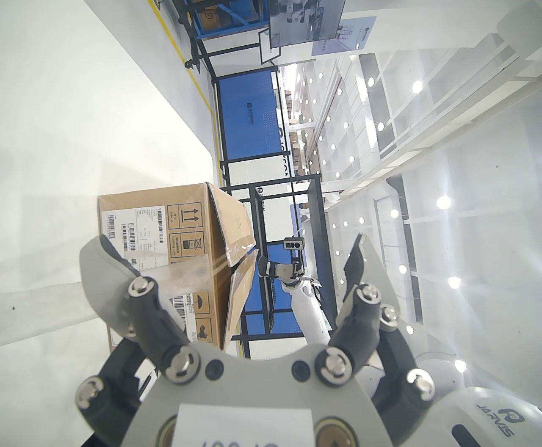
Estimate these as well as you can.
Operator: Has the spot at pixel x=201, y=128 got more than 4 m of space between it and the camera?
Robot: No.
Operator: Tell me the distance between the camera and the spot at pixel x=430, y=70.
Robot: 3.06 m.
Operator: Report the depth value at the spot at pixel x=362, y=97.
Robot: 4.18 m.
